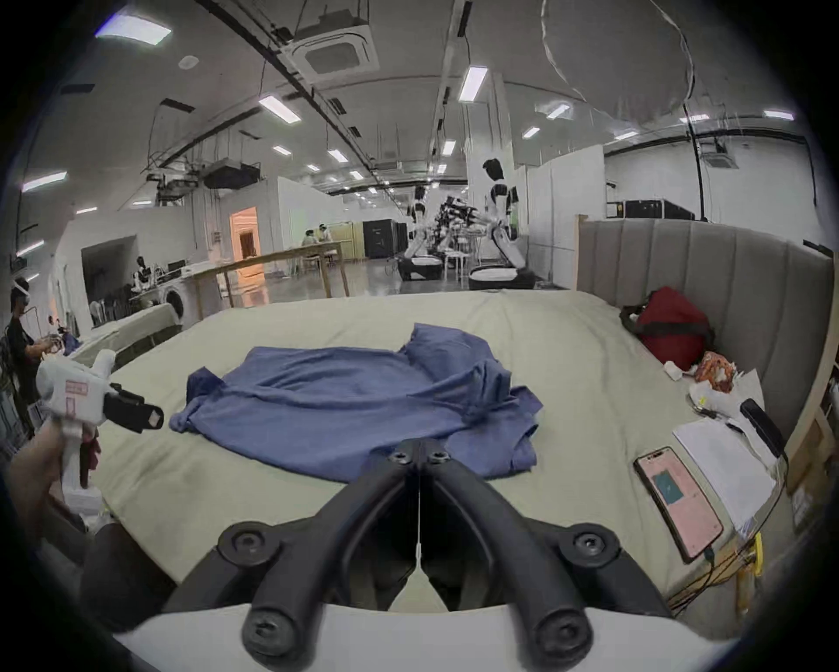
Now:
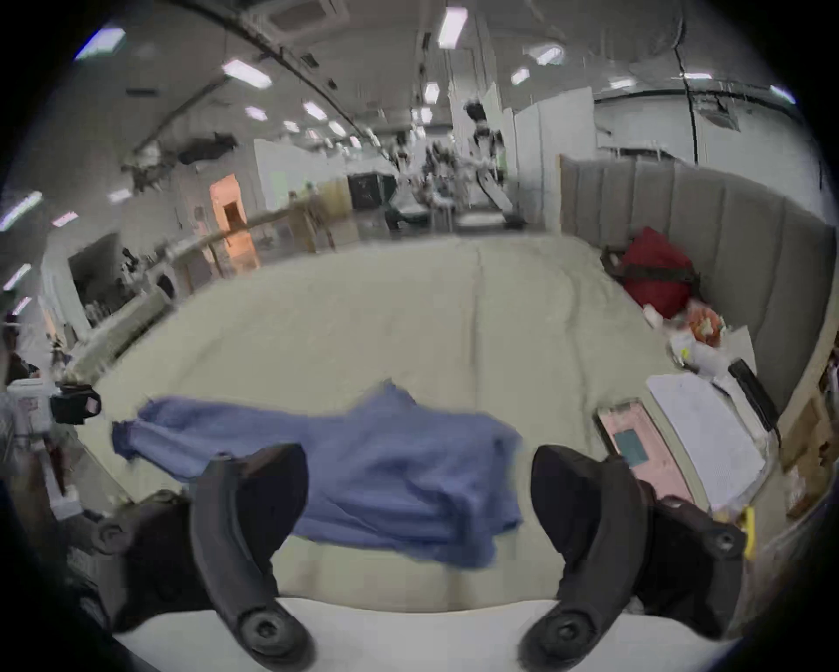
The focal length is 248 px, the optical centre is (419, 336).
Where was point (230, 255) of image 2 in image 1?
[241, 285]
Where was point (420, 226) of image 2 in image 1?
[432, 278]
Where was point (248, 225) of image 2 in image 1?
[263, 257]
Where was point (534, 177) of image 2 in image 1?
[545, 233]
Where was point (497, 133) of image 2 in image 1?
[512, 190]
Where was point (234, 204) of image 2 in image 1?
[250, 235]
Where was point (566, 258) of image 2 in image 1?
[587, 317]
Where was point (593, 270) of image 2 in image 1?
[615, 328]
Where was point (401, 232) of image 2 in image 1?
[413, 283]
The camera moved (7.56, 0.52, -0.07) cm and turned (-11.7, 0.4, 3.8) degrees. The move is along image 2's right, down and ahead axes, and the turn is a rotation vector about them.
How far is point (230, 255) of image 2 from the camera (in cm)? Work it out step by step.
In image 1: (241, 285)
Lens distortion: too large to triangulate
Estimated depth ≈ 548.8 cm
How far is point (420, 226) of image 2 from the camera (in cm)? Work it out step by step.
In image 1: (432, 278)
Lens distortion: small
Corrected for the turn = (432, 278) rotated by (11.7, -0.4, -3.8) degrees = (425, 220)
Shift in y = 220 - 226 = -6 px, too small to triangulate
Estimated depth ≈ 354.8 cm
